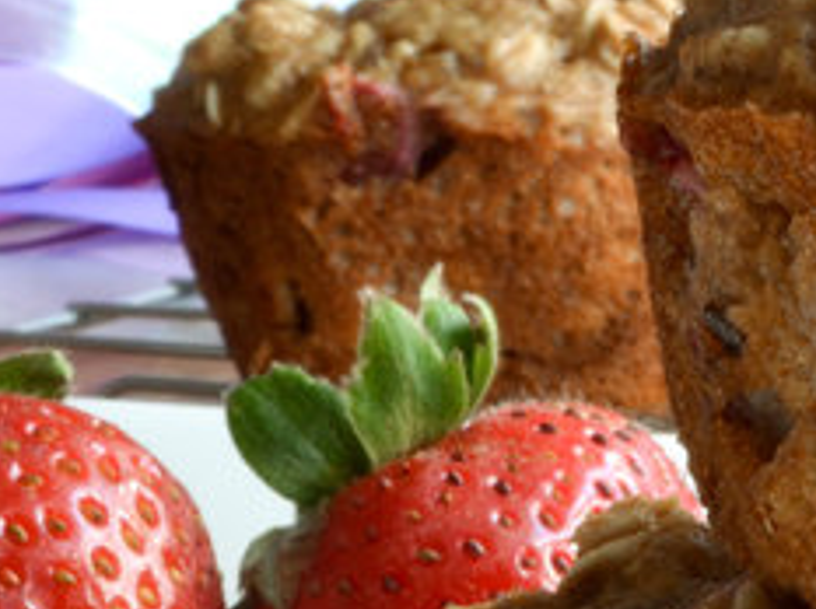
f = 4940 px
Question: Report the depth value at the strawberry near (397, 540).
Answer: 33.4 cm

